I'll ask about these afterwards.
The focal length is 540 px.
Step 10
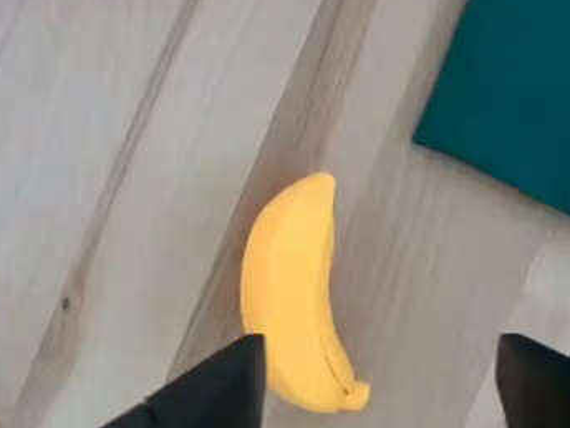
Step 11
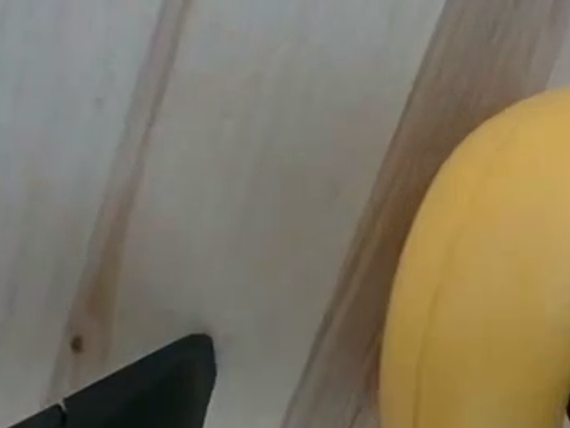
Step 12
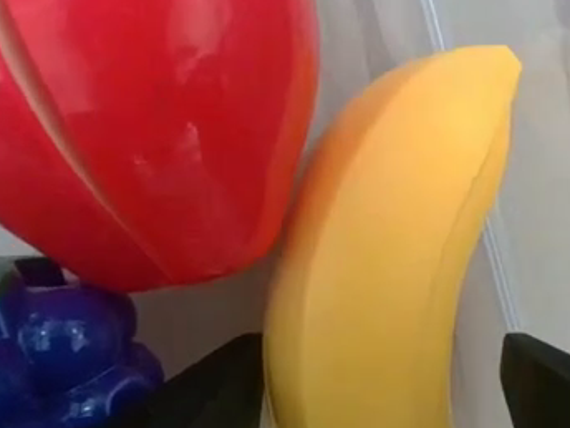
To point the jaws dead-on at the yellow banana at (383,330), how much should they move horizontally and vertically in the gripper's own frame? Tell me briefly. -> 0.2cm left and 1.5cm up in the gripper frame.
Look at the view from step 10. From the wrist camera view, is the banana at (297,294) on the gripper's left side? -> Yep.
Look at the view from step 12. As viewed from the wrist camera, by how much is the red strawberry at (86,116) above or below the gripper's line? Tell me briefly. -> Target offset 5.1cm up.
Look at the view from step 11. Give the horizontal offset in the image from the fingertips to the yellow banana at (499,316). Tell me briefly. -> For the yellow banana at (499,316): 1.6cm right.
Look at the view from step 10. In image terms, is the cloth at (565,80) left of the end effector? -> Nope.
